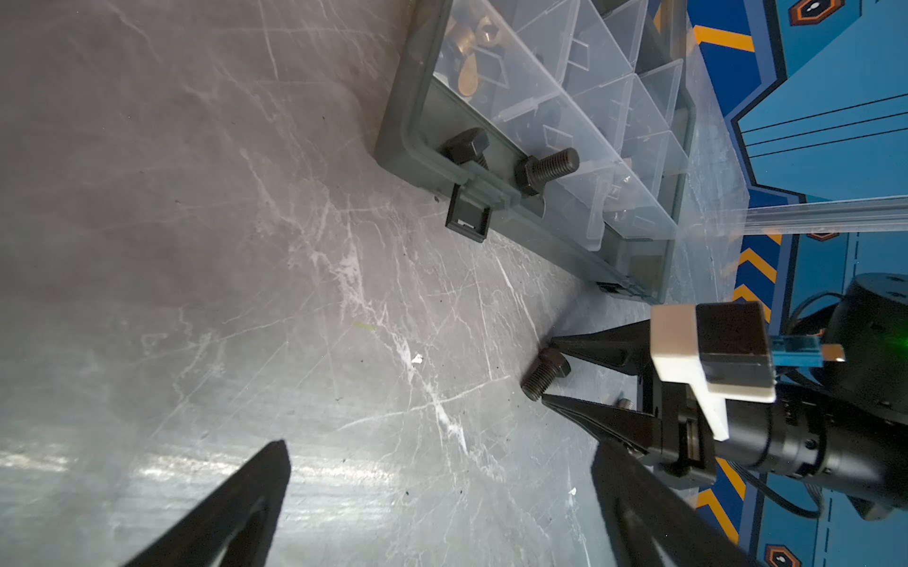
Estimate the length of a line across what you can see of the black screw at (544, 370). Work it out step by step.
Physical size: about 4.2 cm
Edge pixels: (522, 389), (562, 355)
Size in pixels = sqrt((562 - 522)^2 + (389 - 355)^2) = 52 px
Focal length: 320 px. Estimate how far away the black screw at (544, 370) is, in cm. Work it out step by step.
Distance from the camera = focal length * physical size / size in pixels = 320 * 4.2 / 52 = 25.8 cm
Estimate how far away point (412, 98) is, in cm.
13.7
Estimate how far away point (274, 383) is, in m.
0.154
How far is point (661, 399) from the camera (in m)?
0.216
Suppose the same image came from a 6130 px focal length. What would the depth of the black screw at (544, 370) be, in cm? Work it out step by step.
Distance from the camera = focal length * physical size / size in pixels = 6130 * 4.2 / 52 = 495.1 cm
